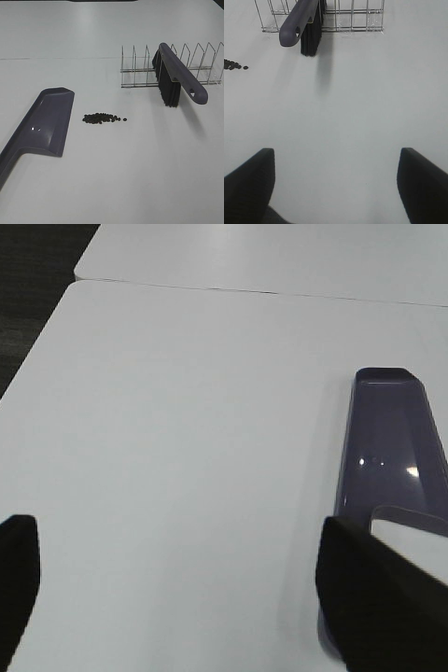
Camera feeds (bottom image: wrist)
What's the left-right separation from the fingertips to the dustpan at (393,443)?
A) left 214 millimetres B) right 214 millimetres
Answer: B
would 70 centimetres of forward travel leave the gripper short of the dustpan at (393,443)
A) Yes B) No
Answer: B
